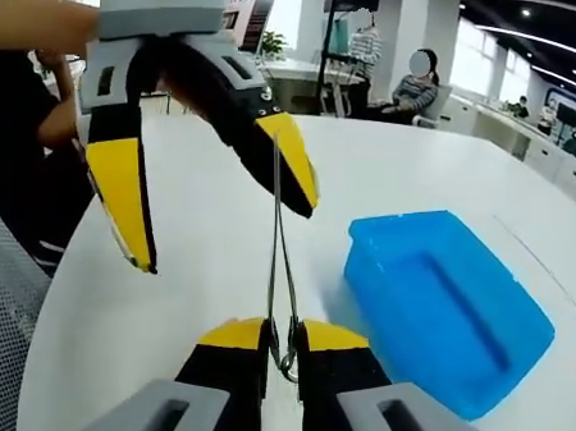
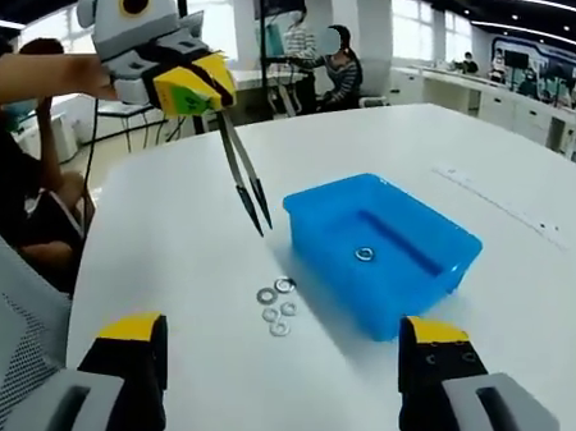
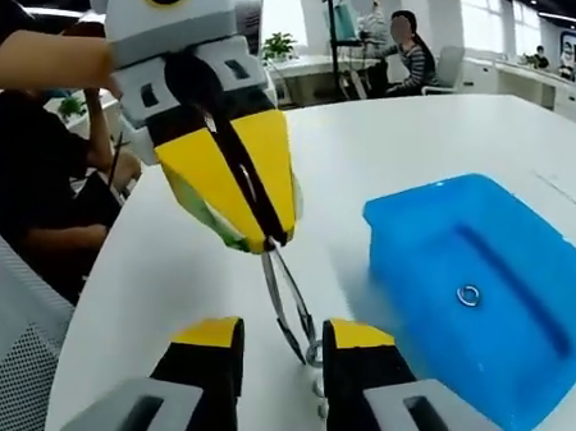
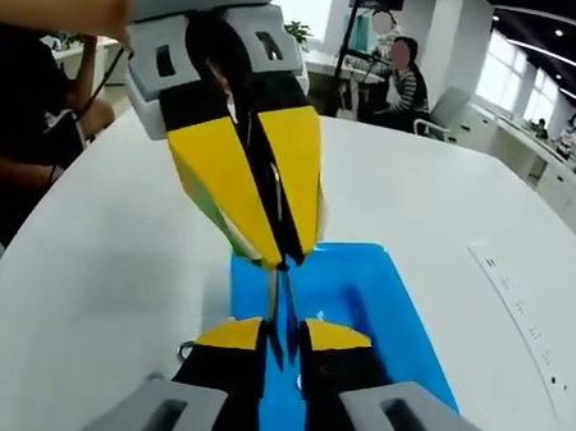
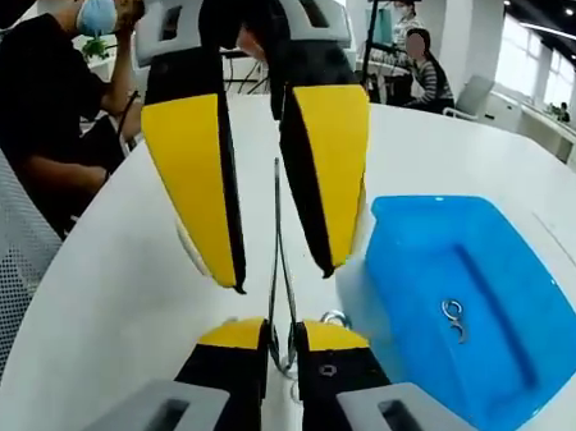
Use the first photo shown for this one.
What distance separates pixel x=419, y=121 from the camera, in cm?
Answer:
179.8 cm
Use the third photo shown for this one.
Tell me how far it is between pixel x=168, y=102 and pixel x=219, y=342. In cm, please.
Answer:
9.8 cm
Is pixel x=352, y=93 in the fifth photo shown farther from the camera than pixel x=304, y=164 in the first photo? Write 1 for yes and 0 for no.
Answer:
0
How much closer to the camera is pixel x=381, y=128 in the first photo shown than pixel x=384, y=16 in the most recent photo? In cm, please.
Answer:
64.9 cm
